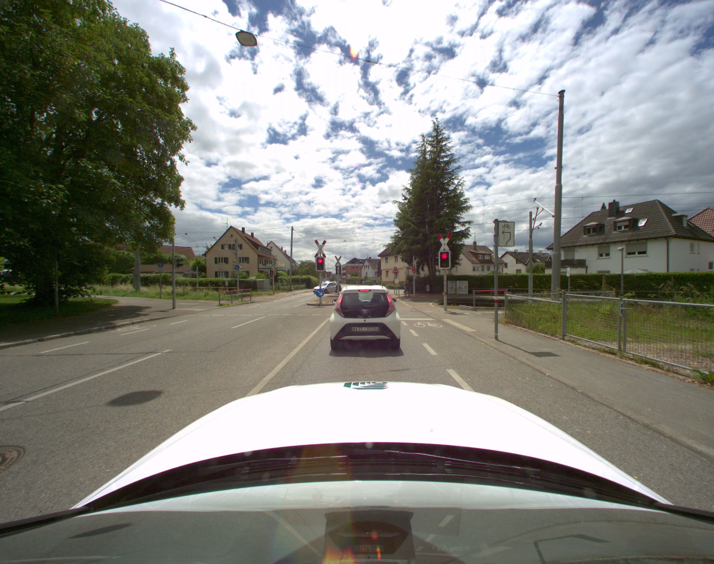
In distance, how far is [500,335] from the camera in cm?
726

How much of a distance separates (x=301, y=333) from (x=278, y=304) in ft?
38.1

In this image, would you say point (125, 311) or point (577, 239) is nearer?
point (125, 311)

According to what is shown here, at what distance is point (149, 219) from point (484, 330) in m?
20.4

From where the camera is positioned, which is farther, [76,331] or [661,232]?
[661,232]

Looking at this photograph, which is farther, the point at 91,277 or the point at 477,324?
the point at 91,277

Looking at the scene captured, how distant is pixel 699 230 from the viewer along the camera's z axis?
98.7ft

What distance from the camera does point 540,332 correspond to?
292 inches

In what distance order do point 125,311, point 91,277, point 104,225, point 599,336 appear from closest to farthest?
point 599,336
point 104,225
point 125,311
point 91,277

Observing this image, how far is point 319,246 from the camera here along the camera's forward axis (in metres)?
18.3

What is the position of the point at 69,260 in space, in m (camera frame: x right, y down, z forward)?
(-15.33, -1.03, 14.01)

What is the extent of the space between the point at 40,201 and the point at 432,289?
2715 cm

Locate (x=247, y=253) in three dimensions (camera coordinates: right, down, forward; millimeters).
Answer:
(-23672, -5466, 55185)

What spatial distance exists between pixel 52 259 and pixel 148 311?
15.0 ft

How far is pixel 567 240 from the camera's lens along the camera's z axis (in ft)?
119

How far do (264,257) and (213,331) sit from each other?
53.7m

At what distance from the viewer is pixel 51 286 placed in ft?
45.2

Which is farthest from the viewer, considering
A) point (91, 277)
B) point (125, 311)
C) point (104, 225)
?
point (91, 277)

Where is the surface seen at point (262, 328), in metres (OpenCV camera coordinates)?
(-3.34, 1.61, 8.99)

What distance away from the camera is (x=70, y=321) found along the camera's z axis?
10397 millimetres

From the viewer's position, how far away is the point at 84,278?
14797 millimetres

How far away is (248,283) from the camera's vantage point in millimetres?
34709

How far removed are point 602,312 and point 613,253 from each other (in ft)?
105
